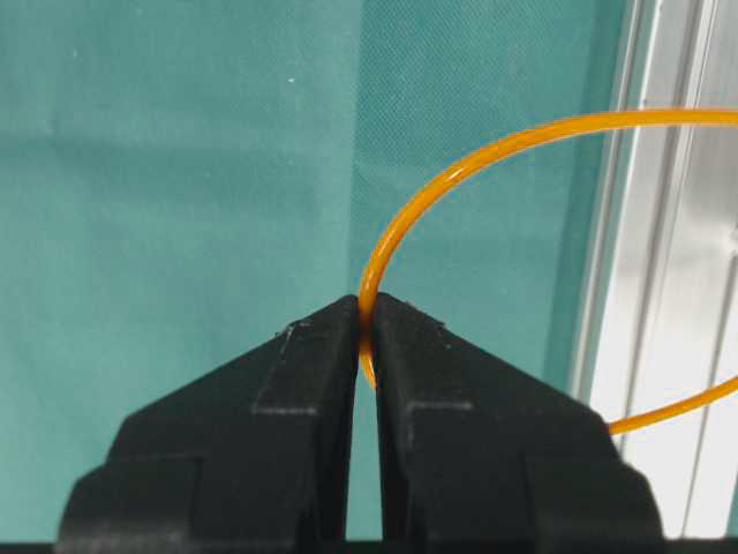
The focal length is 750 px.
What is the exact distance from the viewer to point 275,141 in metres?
0.269

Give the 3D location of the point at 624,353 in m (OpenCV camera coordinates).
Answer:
(0.091, 0.023, 0.263)

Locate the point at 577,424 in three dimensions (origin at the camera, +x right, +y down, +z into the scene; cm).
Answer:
(2.3, 1.5, 8.2)

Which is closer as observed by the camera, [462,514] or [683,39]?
[462,514]

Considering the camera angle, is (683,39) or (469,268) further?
(469,268)

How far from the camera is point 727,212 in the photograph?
245 millimetres

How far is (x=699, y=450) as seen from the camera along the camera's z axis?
28.0cm

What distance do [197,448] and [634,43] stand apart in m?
0.222

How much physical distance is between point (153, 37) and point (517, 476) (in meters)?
0.229

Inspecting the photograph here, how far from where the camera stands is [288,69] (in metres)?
0.261

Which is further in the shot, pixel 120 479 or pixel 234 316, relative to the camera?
pixel 234 316

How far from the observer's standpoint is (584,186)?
0.273 metres

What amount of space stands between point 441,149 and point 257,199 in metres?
0.069

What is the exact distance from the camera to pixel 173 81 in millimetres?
263

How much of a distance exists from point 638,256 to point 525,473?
19.4 cm

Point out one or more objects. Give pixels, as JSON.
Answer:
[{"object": "rubber", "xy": [429, 196]}]

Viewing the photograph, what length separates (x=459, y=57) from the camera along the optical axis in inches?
10.26

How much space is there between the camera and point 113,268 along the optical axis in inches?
11.07
